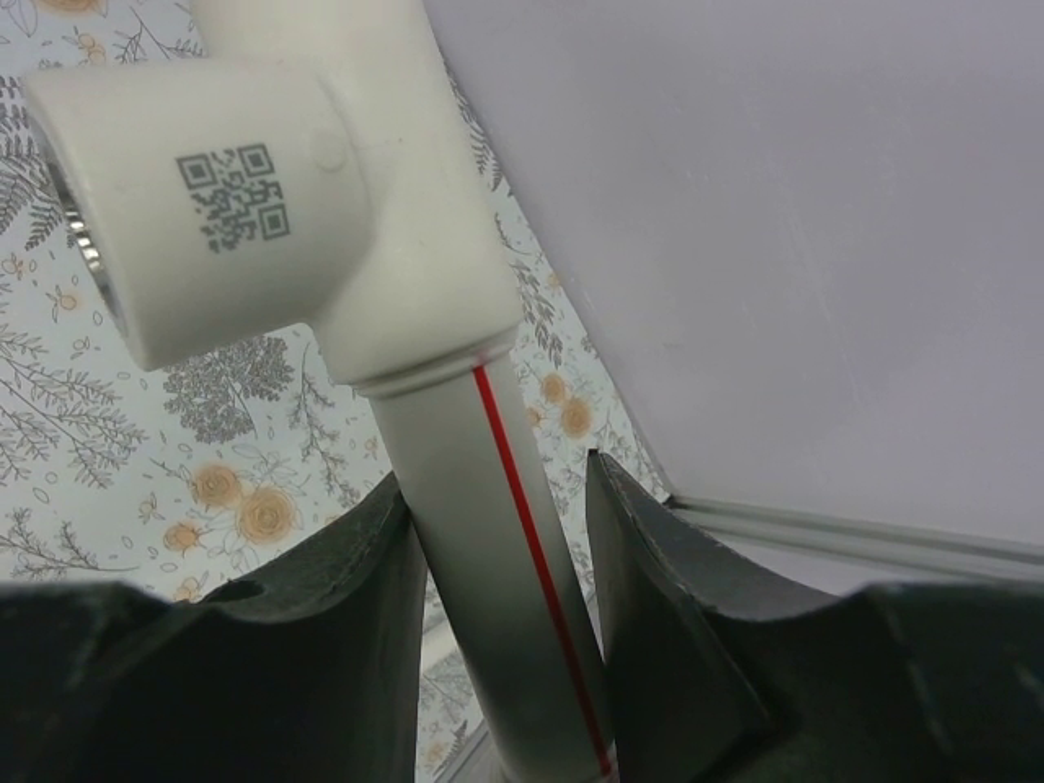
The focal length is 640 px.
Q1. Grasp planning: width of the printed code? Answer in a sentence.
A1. My estimate is 0.4 inches.

